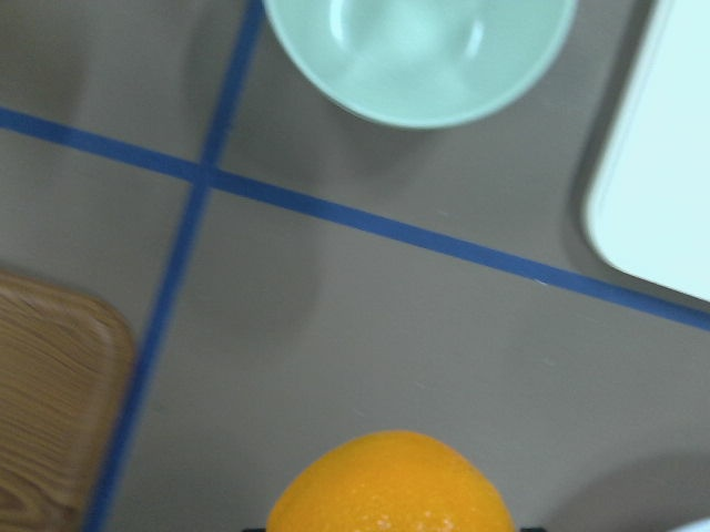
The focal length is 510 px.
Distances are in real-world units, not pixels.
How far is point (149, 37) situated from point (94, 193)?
8.3 cm

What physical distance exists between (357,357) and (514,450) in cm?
10.2

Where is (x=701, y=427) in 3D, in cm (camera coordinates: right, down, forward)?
(19.9, 9.1, 29.4)

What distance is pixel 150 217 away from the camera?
0.859 ft

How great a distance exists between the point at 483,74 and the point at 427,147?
0.048m

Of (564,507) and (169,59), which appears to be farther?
(564,507)

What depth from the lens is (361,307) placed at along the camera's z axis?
273 millimetres

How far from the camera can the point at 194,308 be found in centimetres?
26.6

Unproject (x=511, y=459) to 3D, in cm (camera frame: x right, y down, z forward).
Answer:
(8.7, 10.6, 28.5)

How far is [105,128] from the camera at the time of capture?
0.258 meters

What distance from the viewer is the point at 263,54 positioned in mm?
263

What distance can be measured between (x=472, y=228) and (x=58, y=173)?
214mm

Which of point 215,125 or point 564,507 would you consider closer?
point 215,125

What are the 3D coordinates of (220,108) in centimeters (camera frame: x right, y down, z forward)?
(-6.9, -8.2, 26.3)

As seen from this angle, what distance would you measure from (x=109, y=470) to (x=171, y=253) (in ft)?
0.382

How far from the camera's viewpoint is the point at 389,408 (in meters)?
0.277

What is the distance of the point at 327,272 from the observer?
271 millimetres

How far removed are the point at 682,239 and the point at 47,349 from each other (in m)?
0.335

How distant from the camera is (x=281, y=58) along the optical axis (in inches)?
10.39

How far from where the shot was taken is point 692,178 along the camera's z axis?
282 millimetres

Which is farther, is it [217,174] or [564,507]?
[564,507]
